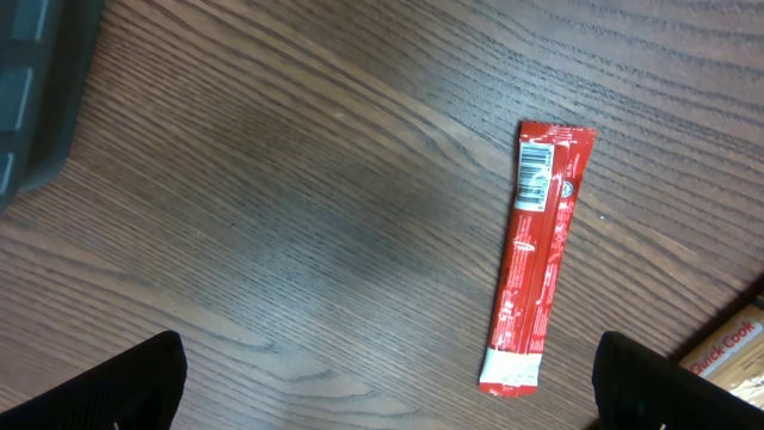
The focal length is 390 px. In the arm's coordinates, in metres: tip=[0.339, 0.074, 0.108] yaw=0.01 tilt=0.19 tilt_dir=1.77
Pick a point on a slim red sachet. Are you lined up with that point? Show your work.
Slim red sachet: pixel (555, 145)
Going straight down, the gripper lands at: (390, 220)
Gap right in the picture ≈ 0.079 m
Gap up in the picture ≈ 0.042 m
Picture right, in the arm's axes = (cos(yaw), sin(yaw)) = (cos(0.01), sin(0.01)) = (1.000, 0.010)
Picture up, in the arm's axes = (-sin(yaw), cos(yaw)) = (-0.010, 1.000)
Move = gap right × picture right + gap up × picture up = 0.079 × (1.000, 0.010) + 0.042 × (-0.010, 1.000) = (0.079, 0.043) m
Goal = tip + move = (0.339, 0.074) + (0.079, 0.043) = (0.418, 0.117) m
Length of the move = √(0.079² + 0.043²) = 0.090 m
Lined up (within 0.02 m)? 0.090 ≥ 0.02, so no
